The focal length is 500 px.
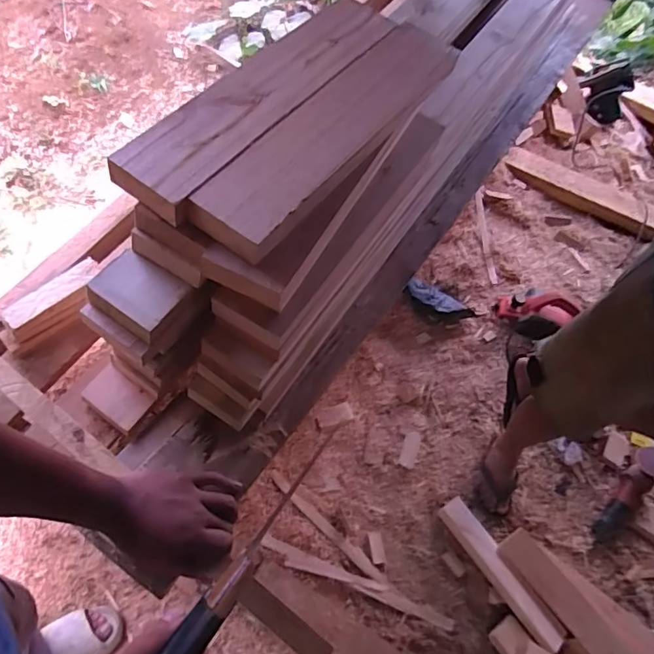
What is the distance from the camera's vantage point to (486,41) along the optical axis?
3.047 feet

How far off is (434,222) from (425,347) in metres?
0.722

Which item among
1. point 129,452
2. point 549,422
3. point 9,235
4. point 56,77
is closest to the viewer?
point 129,452

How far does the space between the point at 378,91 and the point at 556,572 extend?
1.306 meters

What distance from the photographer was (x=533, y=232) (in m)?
1.900

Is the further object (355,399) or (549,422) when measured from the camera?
(355,399)

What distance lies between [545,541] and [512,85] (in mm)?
1131

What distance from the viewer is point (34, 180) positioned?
7.198 ft

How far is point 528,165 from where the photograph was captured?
1.977m

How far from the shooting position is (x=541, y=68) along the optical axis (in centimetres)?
122.1

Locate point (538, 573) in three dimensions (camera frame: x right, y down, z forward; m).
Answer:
(0.539, 0.641, 1.337)

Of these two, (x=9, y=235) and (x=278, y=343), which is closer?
(x=278, y=343)

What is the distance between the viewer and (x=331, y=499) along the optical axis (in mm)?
1330

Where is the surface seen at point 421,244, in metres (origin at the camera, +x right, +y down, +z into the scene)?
(0.161, -0.141, 0.918)

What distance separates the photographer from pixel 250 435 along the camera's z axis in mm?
656

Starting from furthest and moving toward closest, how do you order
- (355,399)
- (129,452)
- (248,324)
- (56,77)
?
(56,77)
(355,399)
(129,452)
(248,324)

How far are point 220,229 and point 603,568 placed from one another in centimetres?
145.1

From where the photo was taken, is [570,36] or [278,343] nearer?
[278,343]

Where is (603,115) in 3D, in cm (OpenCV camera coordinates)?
(108.1, -83.0, 218.5)

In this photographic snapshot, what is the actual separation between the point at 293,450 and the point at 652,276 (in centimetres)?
87.0

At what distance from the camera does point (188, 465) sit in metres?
0.580

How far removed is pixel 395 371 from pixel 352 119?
3.653ft

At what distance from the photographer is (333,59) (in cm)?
57.5
